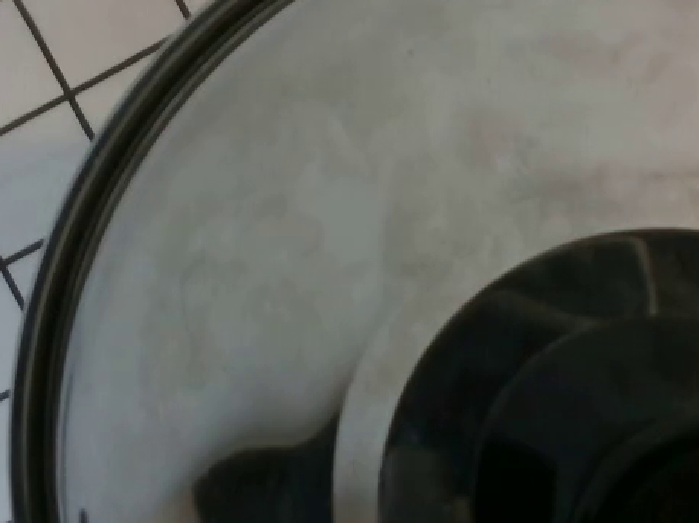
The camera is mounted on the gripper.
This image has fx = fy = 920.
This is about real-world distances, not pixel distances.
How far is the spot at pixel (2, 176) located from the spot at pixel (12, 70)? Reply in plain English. approx 4.0cm
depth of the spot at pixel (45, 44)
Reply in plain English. I'd say 34.5cm.
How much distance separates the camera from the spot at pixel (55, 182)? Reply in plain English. 34.4cm from the camera.
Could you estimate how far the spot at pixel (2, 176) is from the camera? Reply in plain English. The spot at pixel (2, 176) sits about 34.5cm away.
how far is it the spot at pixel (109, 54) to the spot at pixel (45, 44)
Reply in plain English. Close to 2.4cm.
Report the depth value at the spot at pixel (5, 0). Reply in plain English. It's roughly 34.8cm from the lens.
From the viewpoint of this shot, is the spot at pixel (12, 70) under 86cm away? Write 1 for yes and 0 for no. 1
